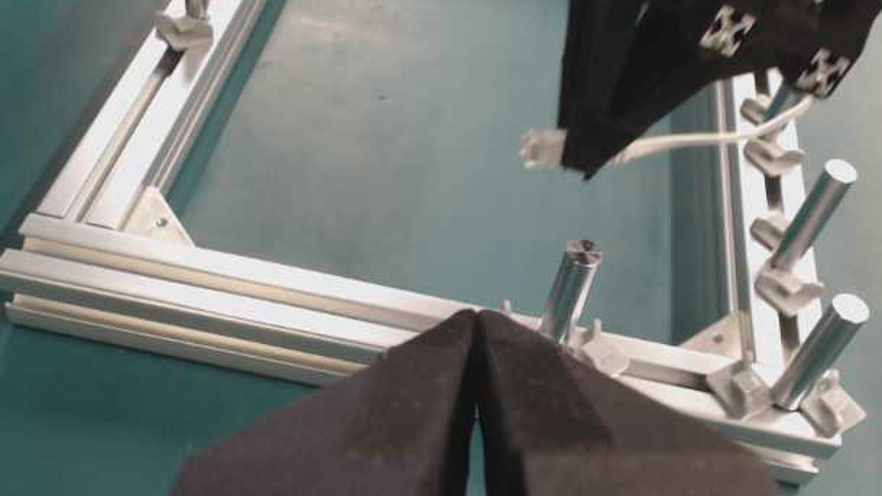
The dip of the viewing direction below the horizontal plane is 47 degrees.
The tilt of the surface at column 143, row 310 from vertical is 2 degrees.
